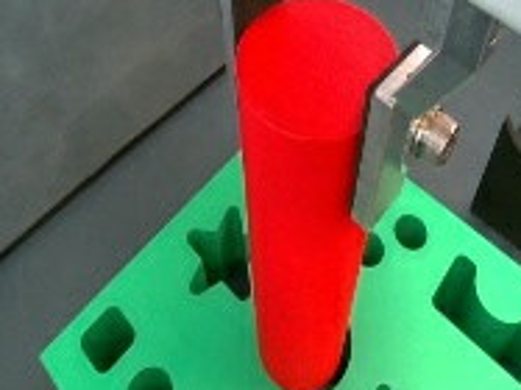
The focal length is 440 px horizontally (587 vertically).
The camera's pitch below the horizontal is 48°.
